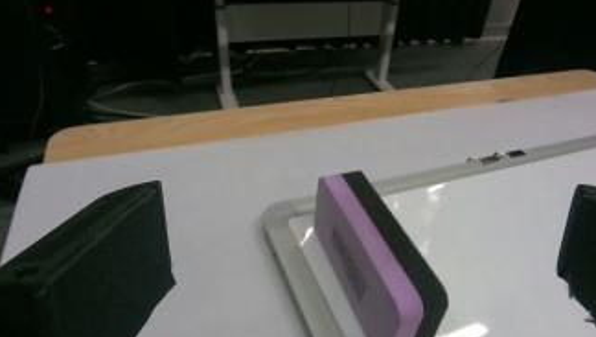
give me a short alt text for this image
a robot gripper's view of a purple and black eraser on a framed whiteboard.
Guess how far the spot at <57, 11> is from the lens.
173.7 cm
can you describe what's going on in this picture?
a purple and black eraser is standing on its edge on a small whiteboard with a grey frame, between two dark gripper fingers. the board lies on a white surface with a wooden edge behind it. the background is dim, with a table frame and some cables on the floor.
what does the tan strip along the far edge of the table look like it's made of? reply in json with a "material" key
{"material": "wood"}
